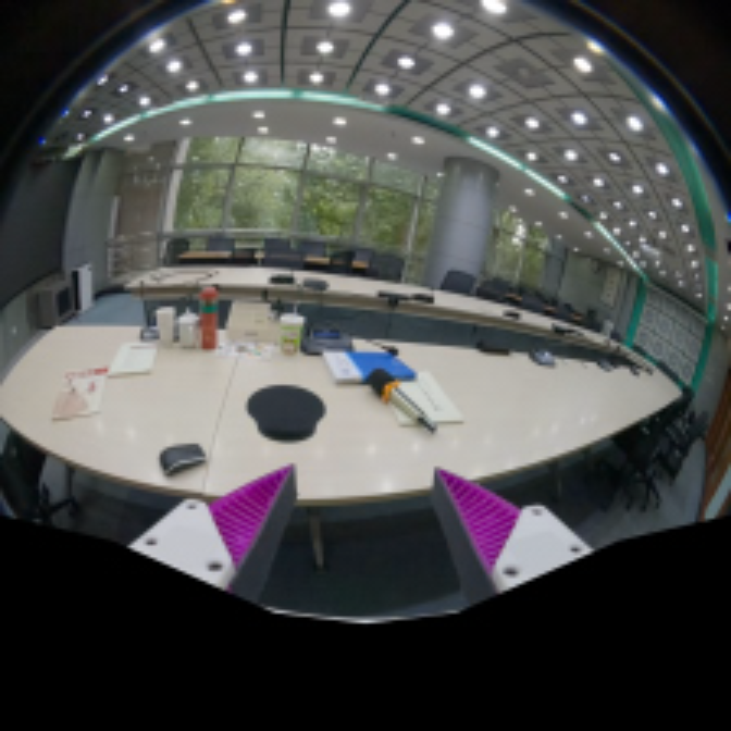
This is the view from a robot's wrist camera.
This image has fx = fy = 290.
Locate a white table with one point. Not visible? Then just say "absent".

(523, 409)

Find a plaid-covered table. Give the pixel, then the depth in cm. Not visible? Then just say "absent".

absent

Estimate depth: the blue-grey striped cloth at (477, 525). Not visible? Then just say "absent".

absent

